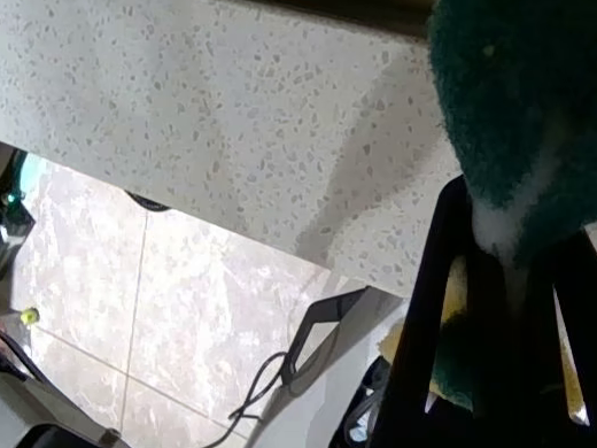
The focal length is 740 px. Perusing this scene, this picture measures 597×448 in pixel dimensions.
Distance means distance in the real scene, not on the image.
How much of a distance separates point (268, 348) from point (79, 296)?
49.9 cm

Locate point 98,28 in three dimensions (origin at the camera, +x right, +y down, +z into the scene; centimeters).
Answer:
(-9.3, -9.3, 37.4)

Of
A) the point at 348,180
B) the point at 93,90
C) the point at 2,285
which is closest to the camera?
the point at 348,180

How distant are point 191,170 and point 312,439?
85.6 centimetres

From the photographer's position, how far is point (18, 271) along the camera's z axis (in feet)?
5.973

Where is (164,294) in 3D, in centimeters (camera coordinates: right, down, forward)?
(-26.5, 14.5, 158.4)

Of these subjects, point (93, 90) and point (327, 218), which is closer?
point (327, 218)

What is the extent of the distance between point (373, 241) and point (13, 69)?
22.5cm

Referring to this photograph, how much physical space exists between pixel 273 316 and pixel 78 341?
536 mm

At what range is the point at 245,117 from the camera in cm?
32.9

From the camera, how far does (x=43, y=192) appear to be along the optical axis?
1753mm

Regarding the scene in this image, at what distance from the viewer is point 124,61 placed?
36.7cm

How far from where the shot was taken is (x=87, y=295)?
1708 mm

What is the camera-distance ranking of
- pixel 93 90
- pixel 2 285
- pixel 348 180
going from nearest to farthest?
pixel 348 180, pixel 93 90, pixel 2 285

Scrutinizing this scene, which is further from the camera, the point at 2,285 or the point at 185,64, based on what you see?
the point at 2,285

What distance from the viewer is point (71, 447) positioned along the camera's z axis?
1.530ft

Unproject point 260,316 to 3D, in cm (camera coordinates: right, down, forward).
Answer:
(-6.9, 17.7, 145.1)

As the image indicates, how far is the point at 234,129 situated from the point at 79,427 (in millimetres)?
246

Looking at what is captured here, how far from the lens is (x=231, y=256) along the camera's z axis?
1479 millimetres

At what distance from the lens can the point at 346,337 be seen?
3.553 ft

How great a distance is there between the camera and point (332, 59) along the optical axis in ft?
0.982

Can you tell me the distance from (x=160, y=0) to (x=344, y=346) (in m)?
0.795

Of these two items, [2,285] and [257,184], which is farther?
[2,285]
